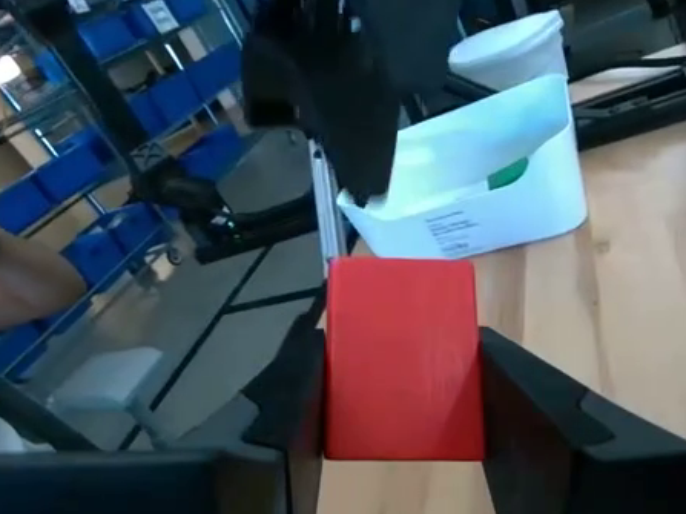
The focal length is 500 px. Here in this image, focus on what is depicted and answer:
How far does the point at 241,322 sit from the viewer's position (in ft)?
7.726

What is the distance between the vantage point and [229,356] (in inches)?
84.63

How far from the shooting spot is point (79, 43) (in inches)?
22.95

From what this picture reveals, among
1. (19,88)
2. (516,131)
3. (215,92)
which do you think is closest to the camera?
(516,131)

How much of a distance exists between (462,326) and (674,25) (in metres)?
0.456

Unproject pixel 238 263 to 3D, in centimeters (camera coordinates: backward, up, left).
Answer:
(-298.0, -3.8, 62.3)

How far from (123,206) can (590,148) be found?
3.518 meters

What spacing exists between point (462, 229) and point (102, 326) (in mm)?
3229

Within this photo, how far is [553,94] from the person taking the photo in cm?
41.5

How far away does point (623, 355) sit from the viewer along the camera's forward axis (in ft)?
0.884

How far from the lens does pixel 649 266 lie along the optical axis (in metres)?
0.312

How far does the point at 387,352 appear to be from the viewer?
0.305 ft

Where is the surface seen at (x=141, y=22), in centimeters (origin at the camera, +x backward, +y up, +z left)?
(-337.8, 158.8, 136.1)

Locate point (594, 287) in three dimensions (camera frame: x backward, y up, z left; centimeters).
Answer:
(-32.1, -2.0, -16.4)

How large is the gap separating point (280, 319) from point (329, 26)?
2087mm

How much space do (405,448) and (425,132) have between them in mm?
428

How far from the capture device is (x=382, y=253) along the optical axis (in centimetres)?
44.1

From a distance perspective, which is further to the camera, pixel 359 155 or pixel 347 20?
pixel 347 20

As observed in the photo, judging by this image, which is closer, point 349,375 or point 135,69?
point 349,375

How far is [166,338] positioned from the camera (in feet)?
8.432

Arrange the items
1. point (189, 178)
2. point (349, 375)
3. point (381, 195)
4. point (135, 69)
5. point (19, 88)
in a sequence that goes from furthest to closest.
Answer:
point (135, 69) > point (19, 88) > point (189, 178) > point (381, 195) > point (349, 375)

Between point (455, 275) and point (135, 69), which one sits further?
point (135, 69)

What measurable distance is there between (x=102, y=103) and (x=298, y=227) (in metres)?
0.281
